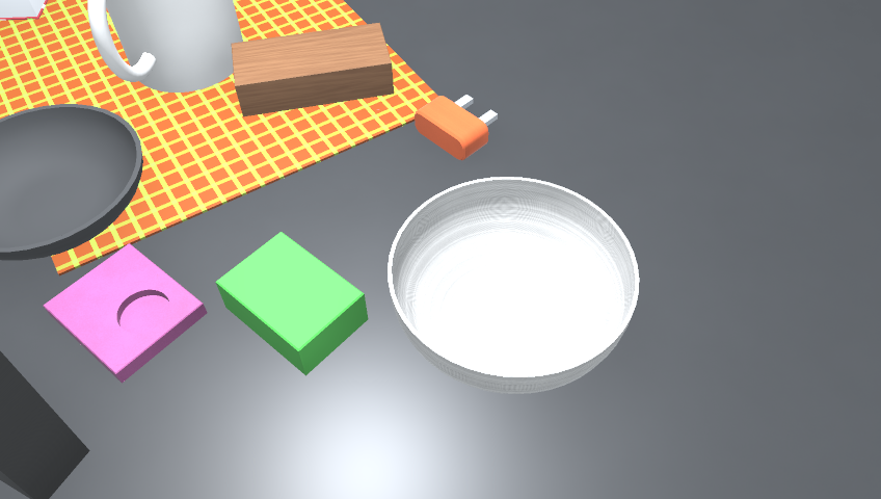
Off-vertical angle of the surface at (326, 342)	0 deg
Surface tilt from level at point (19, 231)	0 deg
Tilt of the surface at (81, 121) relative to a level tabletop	65 deg
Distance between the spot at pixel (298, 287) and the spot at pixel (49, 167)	20.3 centimetres
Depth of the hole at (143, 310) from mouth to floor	0.5 centimetres
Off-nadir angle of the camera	39 deg
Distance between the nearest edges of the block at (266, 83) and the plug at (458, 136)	3.5 centimetres
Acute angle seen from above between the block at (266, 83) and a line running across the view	13 deg
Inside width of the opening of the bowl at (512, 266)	11.7 centimetres
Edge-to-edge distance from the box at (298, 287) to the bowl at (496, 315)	1.7 centimetres
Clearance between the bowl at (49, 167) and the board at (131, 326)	1.4 centimetres
